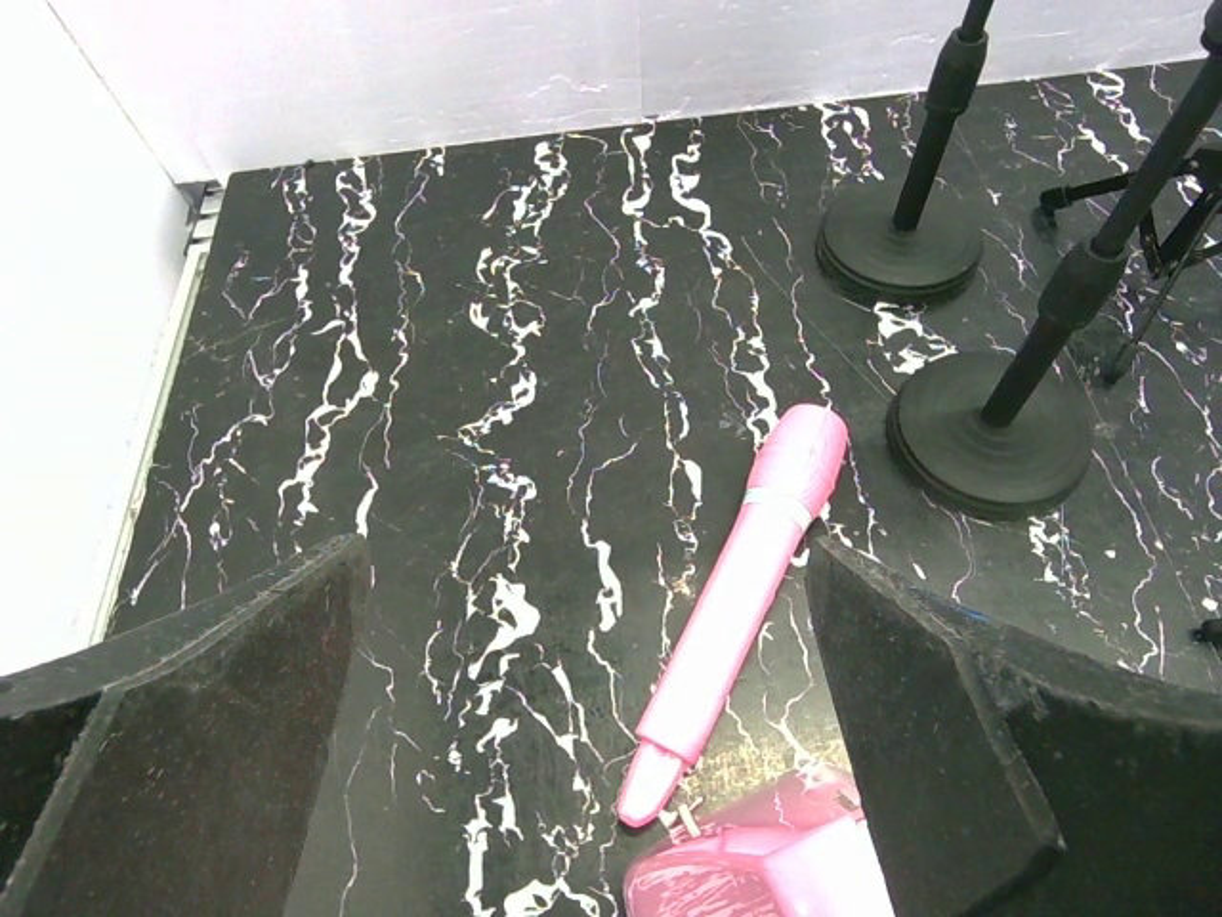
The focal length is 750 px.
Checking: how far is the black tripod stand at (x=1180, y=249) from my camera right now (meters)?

around 0.459m

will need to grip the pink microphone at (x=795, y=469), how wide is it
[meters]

around 0.032m

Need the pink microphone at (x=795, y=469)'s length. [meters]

around 0.232m

